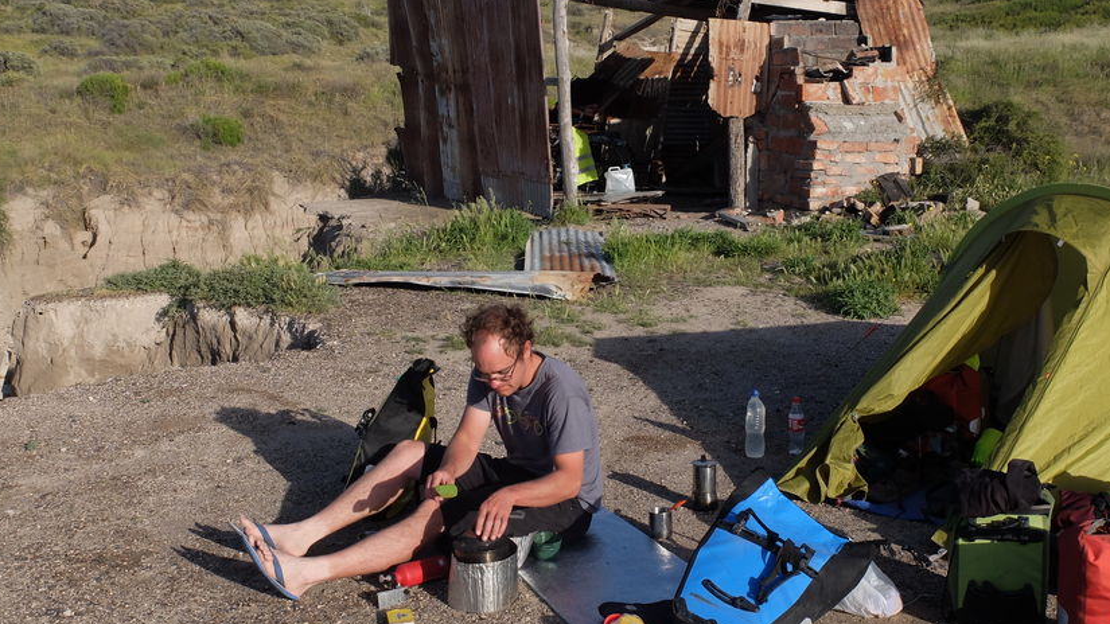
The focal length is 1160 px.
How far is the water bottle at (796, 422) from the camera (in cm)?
625.8
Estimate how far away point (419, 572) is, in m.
4.58
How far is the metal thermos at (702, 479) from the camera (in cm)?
546.1
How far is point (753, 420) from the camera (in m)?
6.08
